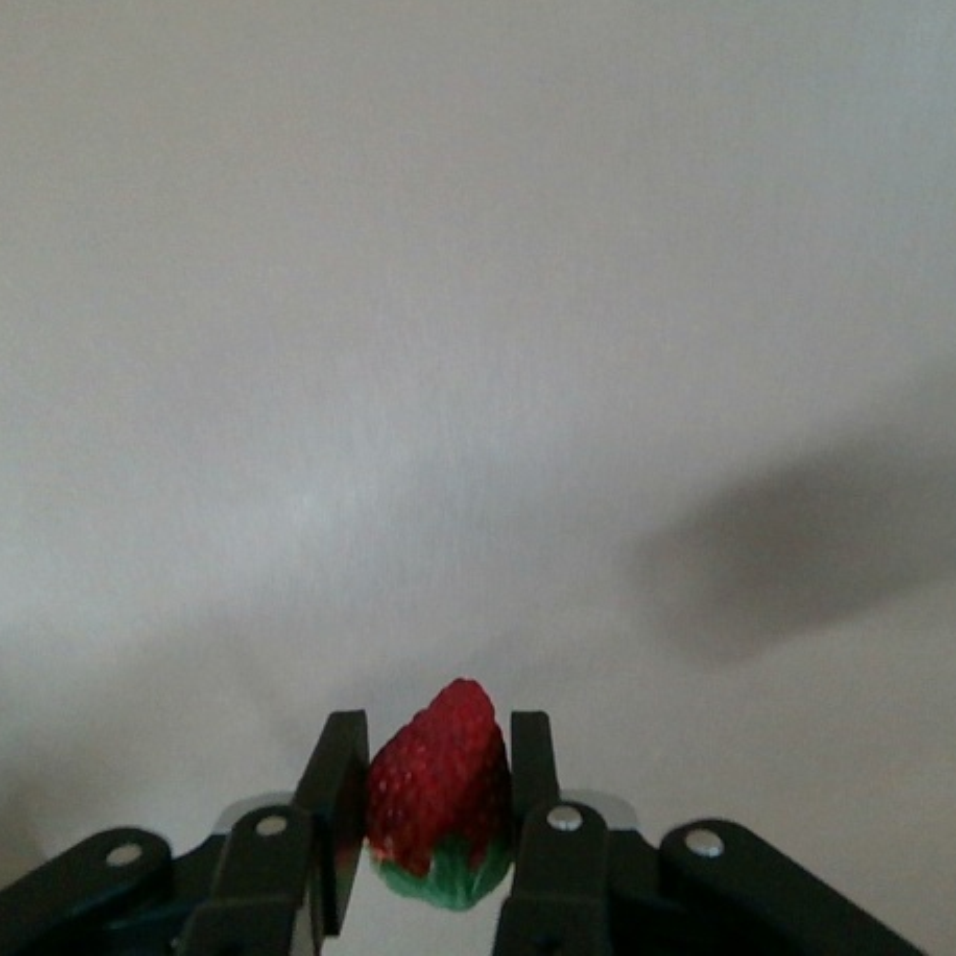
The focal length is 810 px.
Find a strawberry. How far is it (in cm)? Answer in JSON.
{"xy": [437, 790], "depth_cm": 13.3}
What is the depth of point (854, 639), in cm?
20.7
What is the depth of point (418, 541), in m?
0.248
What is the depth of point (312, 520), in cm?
26.1
